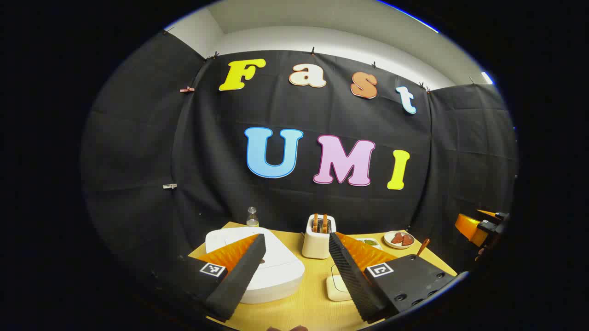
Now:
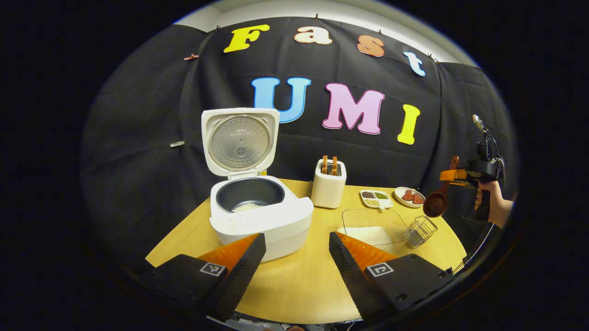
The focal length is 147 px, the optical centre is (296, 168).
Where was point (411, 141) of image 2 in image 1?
[401, 186]
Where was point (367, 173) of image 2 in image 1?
[357, 221]
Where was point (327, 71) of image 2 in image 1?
[320, 121]
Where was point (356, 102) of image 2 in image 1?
[347, 154]
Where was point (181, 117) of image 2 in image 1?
[174, 158]
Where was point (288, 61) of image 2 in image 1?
[282, 108]
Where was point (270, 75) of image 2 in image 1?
[263, 124]
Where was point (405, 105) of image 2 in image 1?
[395, 151]
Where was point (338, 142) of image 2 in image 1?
[329, 196]
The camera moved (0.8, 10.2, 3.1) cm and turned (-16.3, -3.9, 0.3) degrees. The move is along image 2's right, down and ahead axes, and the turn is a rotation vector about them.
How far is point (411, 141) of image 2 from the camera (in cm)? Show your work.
Match in image 1: (401, 186)
Lens distortion: too large to triangulate
Depth by eye ≈ 70.4 cm
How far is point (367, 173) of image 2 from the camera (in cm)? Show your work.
Match in image 1: (357, 221)
Lens distortion: too large to triangulate
Depth by eye ≈ 80.0 cm
